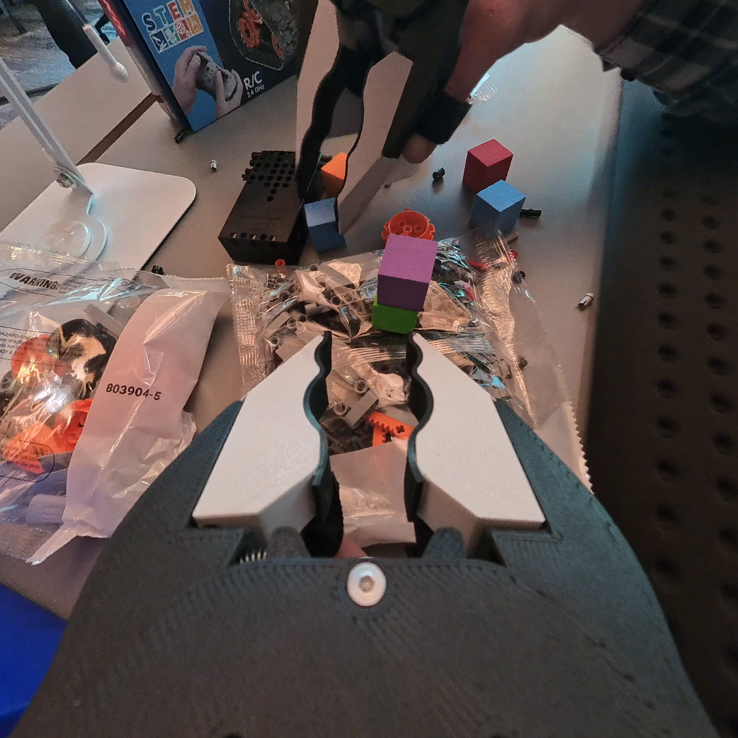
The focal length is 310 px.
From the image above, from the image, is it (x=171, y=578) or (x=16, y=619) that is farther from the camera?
(x=16, y=619)

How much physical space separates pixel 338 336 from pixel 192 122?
329 mm

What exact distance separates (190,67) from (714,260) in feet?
1.498

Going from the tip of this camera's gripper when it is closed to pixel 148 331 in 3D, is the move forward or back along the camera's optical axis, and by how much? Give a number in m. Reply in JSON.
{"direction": "forward", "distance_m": 0.034}

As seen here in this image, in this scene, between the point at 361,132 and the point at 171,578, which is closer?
the point at 171,578

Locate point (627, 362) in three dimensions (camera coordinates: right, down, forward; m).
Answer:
(0.145, -0.004, 0.173)

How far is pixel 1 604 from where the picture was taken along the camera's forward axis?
15.4cm

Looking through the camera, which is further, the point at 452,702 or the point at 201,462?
the point at 201,462

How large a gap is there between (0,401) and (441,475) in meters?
0.280

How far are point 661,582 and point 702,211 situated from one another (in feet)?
0.754

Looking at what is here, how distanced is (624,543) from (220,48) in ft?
1.531

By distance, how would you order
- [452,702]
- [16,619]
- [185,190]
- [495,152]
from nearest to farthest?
[452,702]
[16,619]
[495,152]
[185,190]

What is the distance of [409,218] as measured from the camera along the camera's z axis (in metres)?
0.242

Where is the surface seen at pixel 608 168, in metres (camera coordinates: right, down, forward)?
(0.199, -0.167, 0.257)

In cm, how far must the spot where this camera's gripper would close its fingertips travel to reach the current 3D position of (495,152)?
20.6

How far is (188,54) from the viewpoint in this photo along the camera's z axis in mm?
290

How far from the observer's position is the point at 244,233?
0.234m

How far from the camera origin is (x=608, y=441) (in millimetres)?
160

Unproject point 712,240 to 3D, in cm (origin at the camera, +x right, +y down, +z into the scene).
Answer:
(21.7, -8.1, 19.6)

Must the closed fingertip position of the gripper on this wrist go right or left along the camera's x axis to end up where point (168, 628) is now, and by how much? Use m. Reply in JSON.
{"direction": "left", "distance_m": 0.029}

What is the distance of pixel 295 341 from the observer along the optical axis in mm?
193

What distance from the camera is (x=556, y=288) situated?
21.6cm

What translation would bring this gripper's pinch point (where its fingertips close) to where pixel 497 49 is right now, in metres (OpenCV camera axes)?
(0.070, -0.158, 0.016)

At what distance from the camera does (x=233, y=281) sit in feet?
0.686

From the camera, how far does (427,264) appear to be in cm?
14.6

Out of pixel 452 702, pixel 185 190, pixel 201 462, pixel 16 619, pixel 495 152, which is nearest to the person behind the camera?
pixel 452 702
